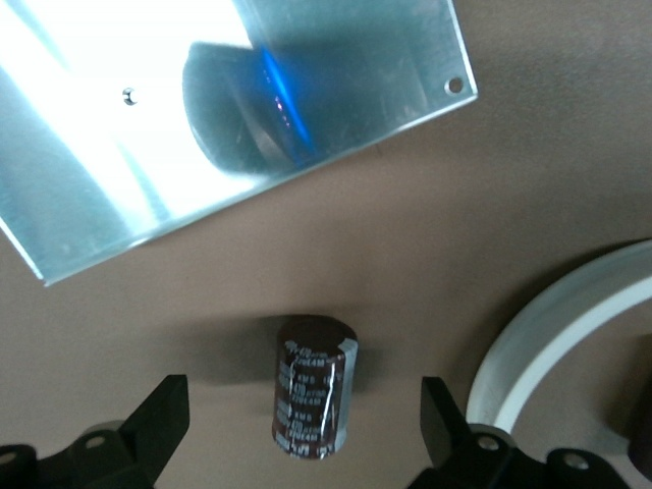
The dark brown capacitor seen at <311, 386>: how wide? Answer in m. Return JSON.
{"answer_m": 0.028}

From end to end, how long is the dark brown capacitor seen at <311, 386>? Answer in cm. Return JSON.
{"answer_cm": 5.3}

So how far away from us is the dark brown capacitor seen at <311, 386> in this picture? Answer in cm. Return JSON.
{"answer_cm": 13.8}

